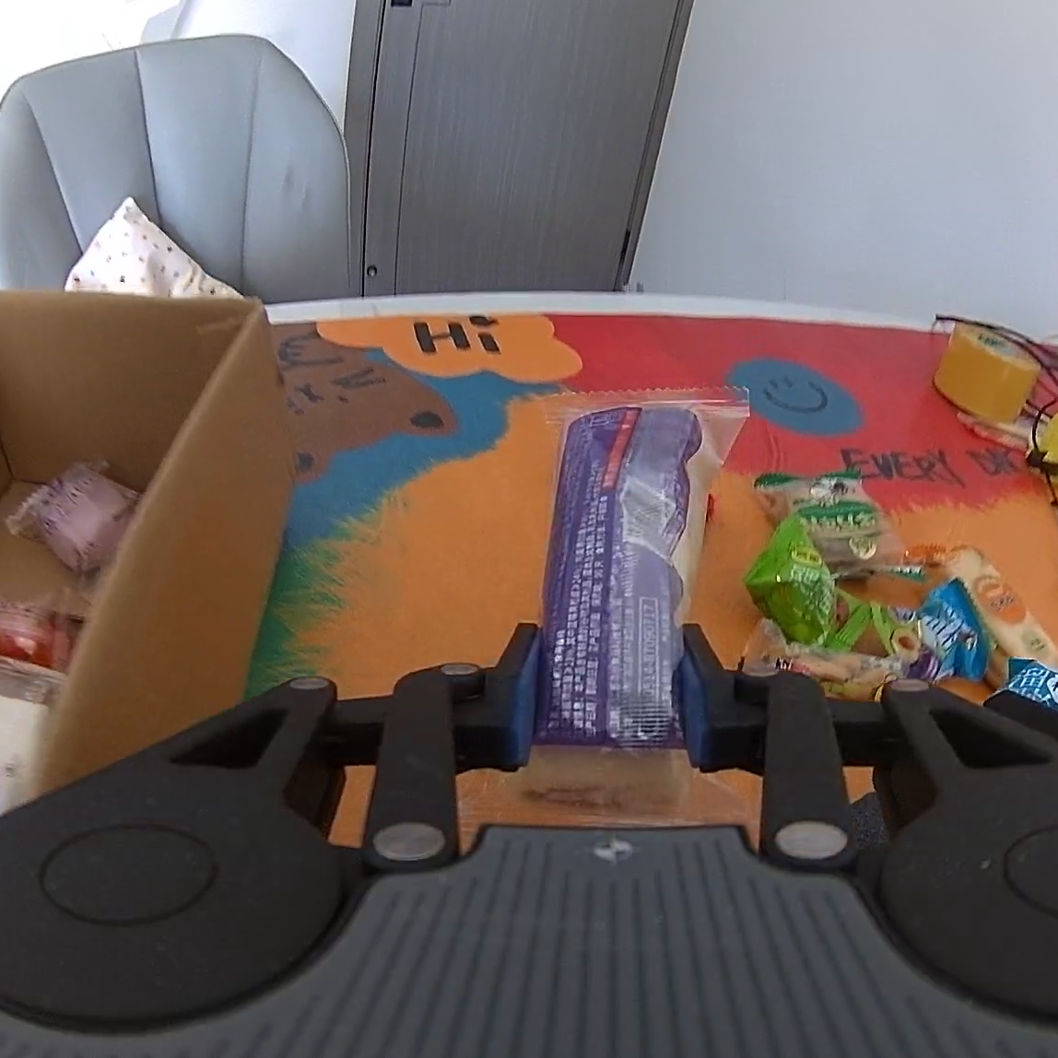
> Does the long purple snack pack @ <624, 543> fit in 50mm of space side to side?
Yes.
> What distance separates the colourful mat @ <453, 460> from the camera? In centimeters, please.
Maybe 31.2cm.
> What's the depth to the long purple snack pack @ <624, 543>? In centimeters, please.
Maybe 14.9cm.
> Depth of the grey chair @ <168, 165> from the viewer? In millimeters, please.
About 604mm from the camera.
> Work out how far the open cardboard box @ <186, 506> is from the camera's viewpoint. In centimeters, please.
It's roughly 14.4cm from the lens.
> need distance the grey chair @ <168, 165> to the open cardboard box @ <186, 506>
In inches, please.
That's roughly 27.9in.
